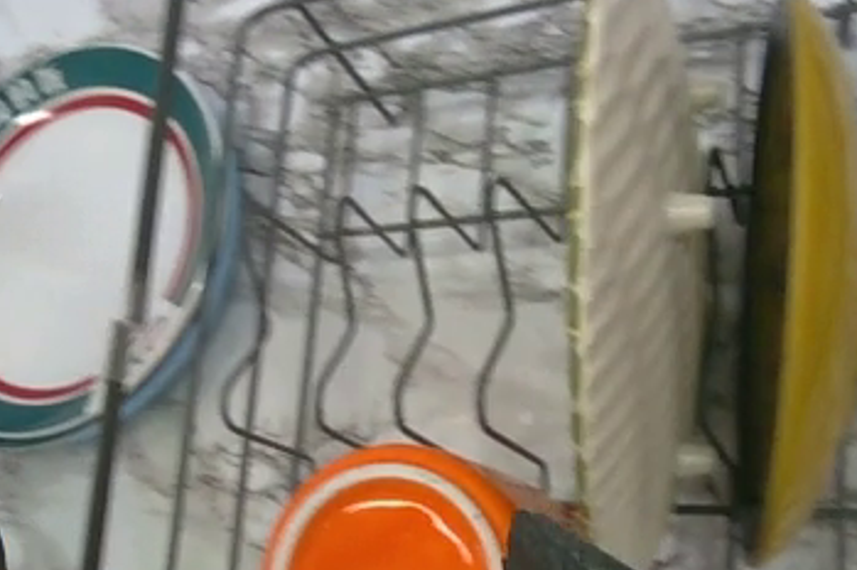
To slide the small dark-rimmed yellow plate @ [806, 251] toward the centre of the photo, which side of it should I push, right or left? Right
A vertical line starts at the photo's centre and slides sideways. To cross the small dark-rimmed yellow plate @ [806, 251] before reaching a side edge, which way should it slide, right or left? Right
